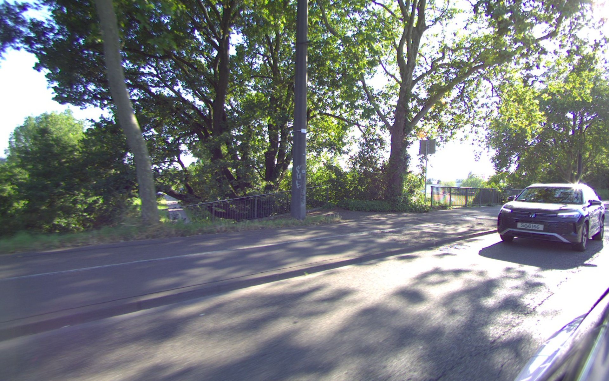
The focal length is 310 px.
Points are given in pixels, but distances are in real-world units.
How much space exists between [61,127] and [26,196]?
88.7 feet

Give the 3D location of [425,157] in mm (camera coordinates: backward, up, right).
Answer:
(-19544, 1787, 7734)

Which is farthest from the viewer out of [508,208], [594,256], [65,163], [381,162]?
[381,162]

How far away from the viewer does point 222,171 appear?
16.1 meters

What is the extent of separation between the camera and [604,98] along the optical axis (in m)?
32.5

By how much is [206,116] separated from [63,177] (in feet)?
26.9

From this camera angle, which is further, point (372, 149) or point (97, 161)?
point (372, 149)

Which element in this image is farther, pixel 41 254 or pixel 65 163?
pixel 65 163

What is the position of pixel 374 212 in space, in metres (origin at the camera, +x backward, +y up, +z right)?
(-13.49, -1.05, 3.16)

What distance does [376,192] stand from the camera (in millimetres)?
16686

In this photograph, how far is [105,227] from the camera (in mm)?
6546

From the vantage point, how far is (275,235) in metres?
7.61

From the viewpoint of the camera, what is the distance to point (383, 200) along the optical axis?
1507 centimetres

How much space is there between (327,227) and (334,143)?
650 centimetres

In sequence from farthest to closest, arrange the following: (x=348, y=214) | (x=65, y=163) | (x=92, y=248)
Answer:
(x=65, y=163) → (x=348, y=214) → (x=92, y=248)

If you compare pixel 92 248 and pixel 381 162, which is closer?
pixel 92 248

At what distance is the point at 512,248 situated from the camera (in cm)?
763

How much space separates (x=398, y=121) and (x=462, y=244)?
780cm

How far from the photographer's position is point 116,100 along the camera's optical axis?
673 centimetres

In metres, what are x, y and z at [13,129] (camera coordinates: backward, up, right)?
(-37.40, 6.54, -34.13)

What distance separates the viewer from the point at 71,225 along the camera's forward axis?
11.6m

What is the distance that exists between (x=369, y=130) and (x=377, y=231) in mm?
11347

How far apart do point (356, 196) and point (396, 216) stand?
5.21 metres
